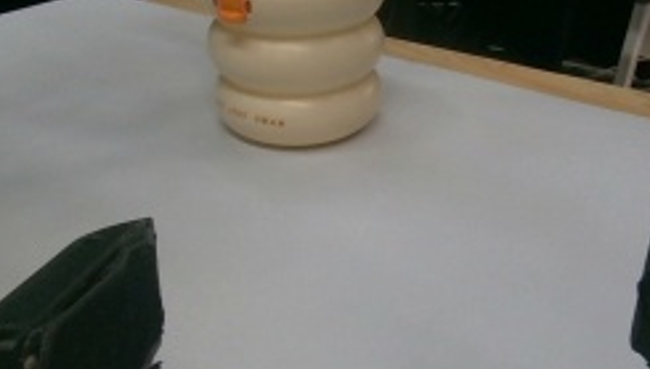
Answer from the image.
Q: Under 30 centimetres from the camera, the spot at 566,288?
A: Yes
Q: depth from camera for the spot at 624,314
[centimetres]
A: It's 22.0 centimetres away.
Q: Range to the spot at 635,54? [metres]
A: About 1.552 metres.
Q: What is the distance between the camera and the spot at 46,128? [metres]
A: The camera is 0.369 metres from the spot at 46,128.
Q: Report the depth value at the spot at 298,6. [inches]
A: Close to 11.5 inches.
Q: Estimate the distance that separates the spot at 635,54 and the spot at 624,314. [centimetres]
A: Roughly 156.7 centimetres in a straight line.
